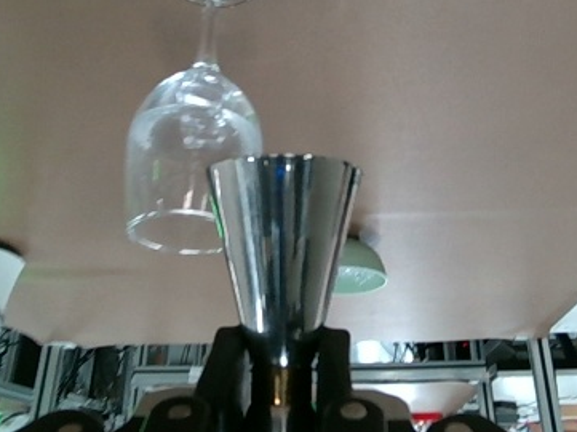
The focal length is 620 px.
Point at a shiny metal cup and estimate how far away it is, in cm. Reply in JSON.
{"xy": [285, 207], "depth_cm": 14.0}
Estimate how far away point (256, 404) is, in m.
0.14
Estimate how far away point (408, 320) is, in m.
1.34
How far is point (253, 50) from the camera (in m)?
0.51
